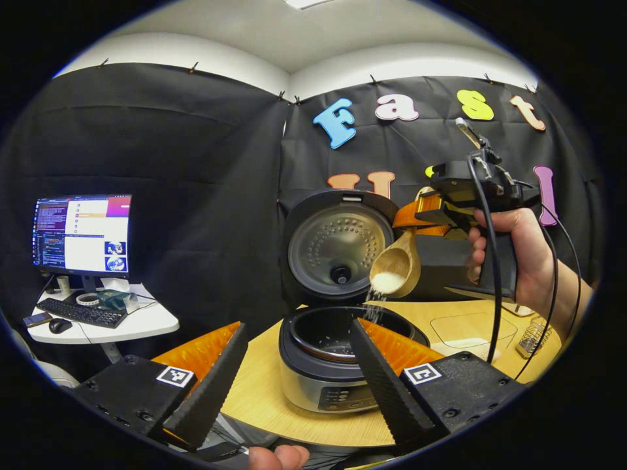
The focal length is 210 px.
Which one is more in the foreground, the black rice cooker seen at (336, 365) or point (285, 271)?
black rice cooker seen at (336, 365)
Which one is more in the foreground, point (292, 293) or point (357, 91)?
point (292, 293)
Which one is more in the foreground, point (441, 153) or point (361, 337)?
point (361, 337)
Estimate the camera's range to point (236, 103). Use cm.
80.0
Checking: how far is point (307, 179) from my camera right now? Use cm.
97.9
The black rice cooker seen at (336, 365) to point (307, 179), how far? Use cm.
92.7
